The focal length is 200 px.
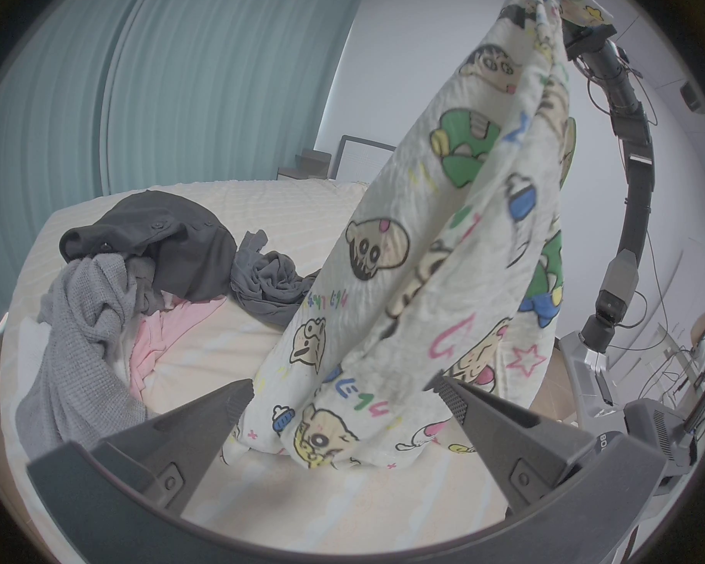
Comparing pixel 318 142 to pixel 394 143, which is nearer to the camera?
pixel 394 143

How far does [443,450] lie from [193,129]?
1.612 metres

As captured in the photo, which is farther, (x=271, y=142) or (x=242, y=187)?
(x=271, y=142)

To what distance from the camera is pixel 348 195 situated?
120.1cm

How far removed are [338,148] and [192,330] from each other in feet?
6.275

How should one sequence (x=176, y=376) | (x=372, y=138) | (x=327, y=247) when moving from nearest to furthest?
(x=176, y=376) < (x=327, y=247) < (x=372, y=138)

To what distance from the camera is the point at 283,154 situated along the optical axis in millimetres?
1552

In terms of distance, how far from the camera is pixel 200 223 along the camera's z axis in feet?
0.658

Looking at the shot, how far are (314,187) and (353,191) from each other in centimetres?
25.6

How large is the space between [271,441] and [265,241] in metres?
0.415

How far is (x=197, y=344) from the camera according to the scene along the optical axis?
0.658ft

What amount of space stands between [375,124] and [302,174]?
0.766 m

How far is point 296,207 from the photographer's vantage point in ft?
2.512

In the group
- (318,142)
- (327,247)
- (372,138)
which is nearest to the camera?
(327,247)

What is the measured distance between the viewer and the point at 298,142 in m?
1.602

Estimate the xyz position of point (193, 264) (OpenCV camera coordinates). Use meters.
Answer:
(-0.195, -0.022, 0.201)

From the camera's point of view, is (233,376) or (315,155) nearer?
(233,376)

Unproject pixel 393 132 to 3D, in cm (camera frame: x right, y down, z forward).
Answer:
(34.1, -120.7, 136.3)

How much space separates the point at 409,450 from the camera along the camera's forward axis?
11.6 cm

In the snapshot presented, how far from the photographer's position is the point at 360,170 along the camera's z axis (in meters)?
1.593

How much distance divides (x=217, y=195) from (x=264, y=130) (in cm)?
97.5

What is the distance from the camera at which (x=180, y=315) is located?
21.4 centimetres

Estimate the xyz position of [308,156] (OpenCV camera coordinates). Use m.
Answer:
(-0.408, -1.194, 1.678)
